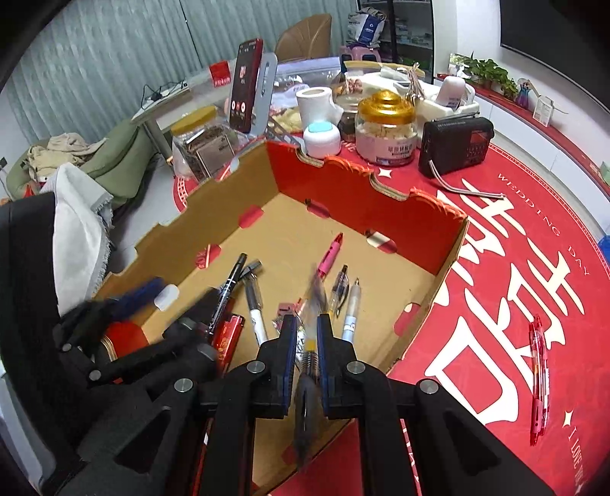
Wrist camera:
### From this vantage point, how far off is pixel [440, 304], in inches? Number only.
8.2

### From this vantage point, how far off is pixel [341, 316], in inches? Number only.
8.4

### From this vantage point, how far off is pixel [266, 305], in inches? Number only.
9.3

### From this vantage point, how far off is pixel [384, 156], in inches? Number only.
12.5

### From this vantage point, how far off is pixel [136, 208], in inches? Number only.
48.2

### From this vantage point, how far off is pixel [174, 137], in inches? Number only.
15.3

